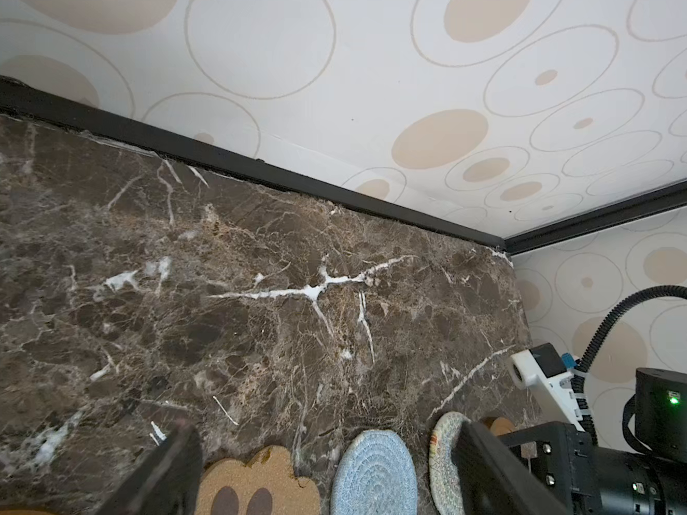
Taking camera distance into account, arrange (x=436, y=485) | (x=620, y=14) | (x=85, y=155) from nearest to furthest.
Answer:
(x=85, y=155)
(x=620, y=14)
(x=436, y=485)

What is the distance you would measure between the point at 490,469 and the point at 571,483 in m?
0.280

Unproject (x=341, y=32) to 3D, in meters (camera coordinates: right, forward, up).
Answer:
(-0.002, 0.244, 0.150)

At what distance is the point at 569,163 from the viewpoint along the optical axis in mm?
476

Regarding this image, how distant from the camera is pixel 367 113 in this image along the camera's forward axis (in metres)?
0.328

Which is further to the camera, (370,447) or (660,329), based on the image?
(660,329)

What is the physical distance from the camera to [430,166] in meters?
0.435

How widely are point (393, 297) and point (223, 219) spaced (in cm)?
21.7

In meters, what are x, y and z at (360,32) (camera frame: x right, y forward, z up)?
(0.011, 0.246, 0.151)

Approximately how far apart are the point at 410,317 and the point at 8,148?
38.6cm

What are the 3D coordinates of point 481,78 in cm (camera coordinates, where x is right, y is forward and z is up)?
(12.0, 30.7, 14.7)

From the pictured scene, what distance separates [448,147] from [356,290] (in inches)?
7.38

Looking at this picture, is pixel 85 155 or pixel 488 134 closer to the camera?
pixel 85 155

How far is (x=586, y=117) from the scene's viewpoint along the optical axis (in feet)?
1.245

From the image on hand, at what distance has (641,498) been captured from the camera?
307 mm

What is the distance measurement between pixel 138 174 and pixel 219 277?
0.305 feet

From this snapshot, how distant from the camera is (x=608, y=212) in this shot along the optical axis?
0.628 metres

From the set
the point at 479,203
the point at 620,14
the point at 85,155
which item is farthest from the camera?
the point at 479,203

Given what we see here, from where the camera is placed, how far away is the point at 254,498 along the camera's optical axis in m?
0.246

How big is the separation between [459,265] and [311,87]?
1.176 feet

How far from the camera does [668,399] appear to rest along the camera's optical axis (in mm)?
301

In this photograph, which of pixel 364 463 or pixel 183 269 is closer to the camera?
pixel 183 269

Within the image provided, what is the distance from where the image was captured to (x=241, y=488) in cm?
24.1
